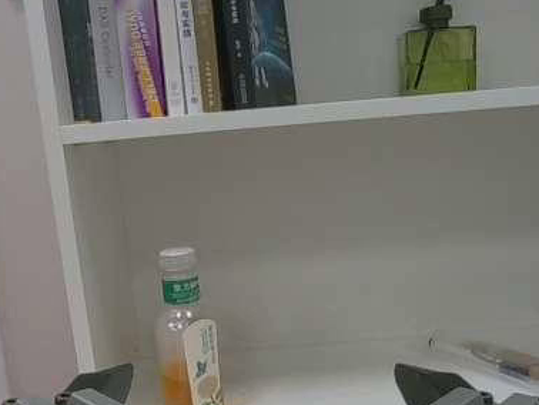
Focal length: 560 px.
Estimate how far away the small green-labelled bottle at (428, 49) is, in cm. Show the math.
Actual span ≈ 9.5 cm
Edge pixels: (399, 50), (474, 48)
Apparent span = √((474 - 399)² + (50 - 48)²) = 75 px
Distance = focal length × actual span / apparent span = 560 × 9.5 / 75 = 70.9 cm
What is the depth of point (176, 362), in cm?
61.6
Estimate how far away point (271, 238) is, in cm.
81.7
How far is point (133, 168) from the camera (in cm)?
79.5
